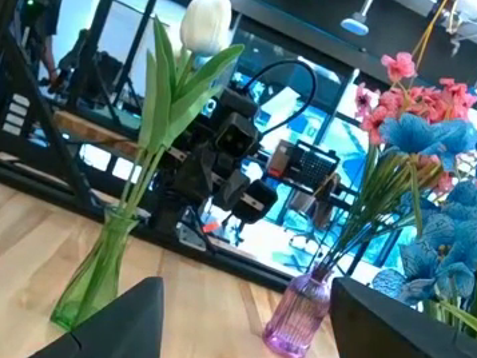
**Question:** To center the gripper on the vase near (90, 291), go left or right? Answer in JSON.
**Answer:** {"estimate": "left"}

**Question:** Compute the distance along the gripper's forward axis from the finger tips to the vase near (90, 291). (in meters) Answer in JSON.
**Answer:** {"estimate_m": 0.287}

